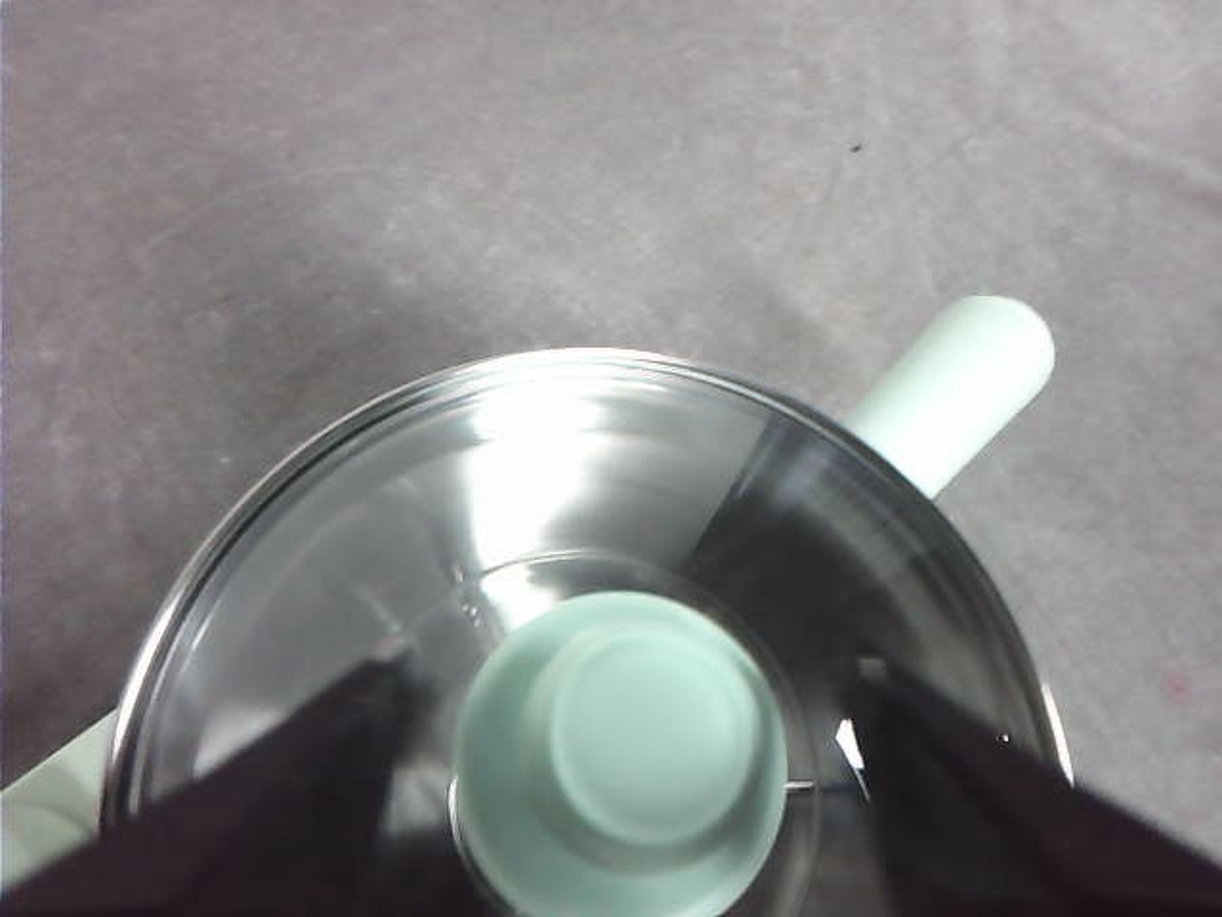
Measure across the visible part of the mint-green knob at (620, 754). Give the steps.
Real span: about 4.4 cm
Endpoints: (455, 754), (787, 754)
Apparent span = 787 - 455 = 332 px
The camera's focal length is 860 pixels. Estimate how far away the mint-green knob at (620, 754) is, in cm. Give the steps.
Distance = focal length * real span / apparent span = 860 * 4.4 / 332 = 11.4 cm
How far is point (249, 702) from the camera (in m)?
0.158
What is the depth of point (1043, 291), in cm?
38.2
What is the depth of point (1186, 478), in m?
0.352
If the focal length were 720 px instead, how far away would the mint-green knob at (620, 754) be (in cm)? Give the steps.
Distance = focal length * real span / apparent span = 720 * 4.4 / 332 = 9.5 cm
